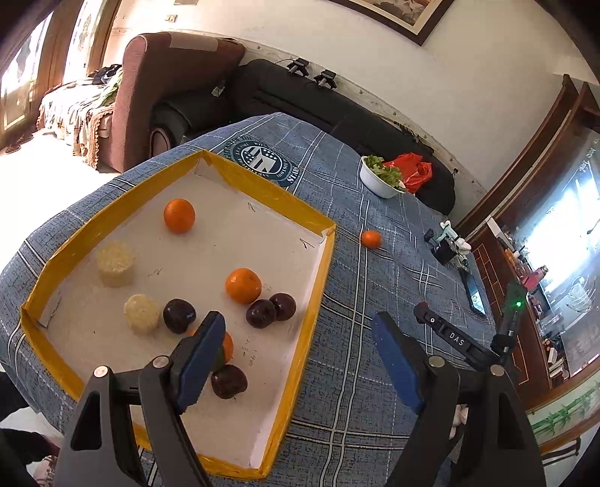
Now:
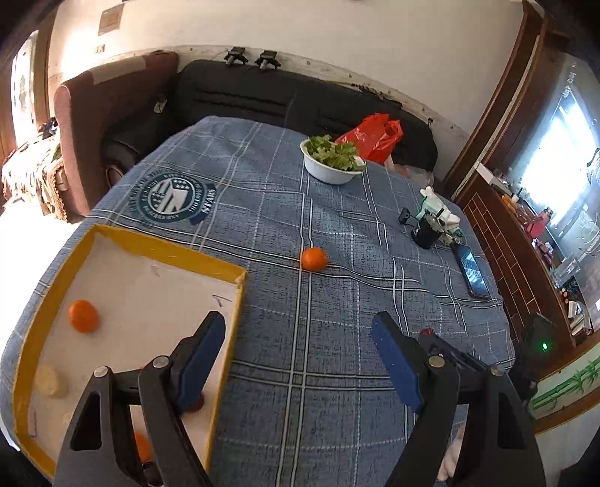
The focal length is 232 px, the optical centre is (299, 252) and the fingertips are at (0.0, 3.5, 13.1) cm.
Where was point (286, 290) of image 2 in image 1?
[351, 254]
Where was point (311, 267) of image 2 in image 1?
[369, 243]
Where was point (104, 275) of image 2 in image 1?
[200, 194]
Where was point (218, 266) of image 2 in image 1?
[313, 217]
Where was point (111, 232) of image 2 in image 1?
[218, 161]
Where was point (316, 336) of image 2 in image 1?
[370, 292]
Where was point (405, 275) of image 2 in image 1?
[429, 272]
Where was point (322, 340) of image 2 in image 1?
[374, 296]
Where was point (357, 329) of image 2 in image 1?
[396, 297]
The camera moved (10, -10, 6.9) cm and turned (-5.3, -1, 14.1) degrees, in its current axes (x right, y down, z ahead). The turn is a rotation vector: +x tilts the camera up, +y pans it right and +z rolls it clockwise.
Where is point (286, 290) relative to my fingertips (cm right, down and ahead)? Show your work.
In image 1: (351, 254)
Lens distortion: small
Without the rotation = (351, 254) rotated by (5.3, 1, -14.1) degrees = (352, 219)
Parallax in y = 219 - 290 = -71 px
Pixels from centre = 219 - 252 = -33 px
Depth = (focal length · move down - pixels from centre · move ahead) / parallax = (232 · (-10) - (-33) · 6.9) / (-71) = (-2320 - (-227.7)) / (-71) = -2092.3 / (-71) = 29.5 cm
Right of the camera = (x - centre x) · depth / focal length = (286 - 299) · 29.5 / 232 = -1.7 cm
Down from the camera = (y - centre y) · depth / focal length = (290 - 252) · 29.5 / 232 = 4.8 cm
Offset = (right, down, depth) - fingertips = (-1.7, 4.8, 29.5) - (0.0, 3.5, 13.1) = (-1.7, 1.3, 16.4) cm
Between the fingers? no
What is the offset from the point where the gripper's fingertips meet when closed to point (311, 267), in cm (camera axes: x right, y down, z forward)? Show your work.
In image 1: (369, 243)
Lens distortion: small
Without the rotation = (369, 243) rotated by (5.3, 1, -14.1) degrees = (367, 204)
Parallax in y = 204 - 267 = -63 px
Pixels from centre = 204 - 252 = -48 px
Depth = (focal length · move down - pixels from centre · move ahead) / parallax = (232 · (-10) - (-48) · 6.9) / (-63) = (-2320 - (-331.2)) / (-63) = -1988.8 / (-63) = 31.6 cm
Right of the camera = (x - centre x) · depth / focal length = (311 - 299) · 31.6 / 232 = 1.6 cm
Down from the camera = (y - centre y) · depth / focal length = (267 - 252) · 31.6 / 232 = 2.0 cm
Offset = (right, down, depth) - fingertips = (1.6, 2.0, 31.6) - (0.0, 3.5, 13.1) = (1.6, -1.5, 18.5) cm
Between the fingers? no
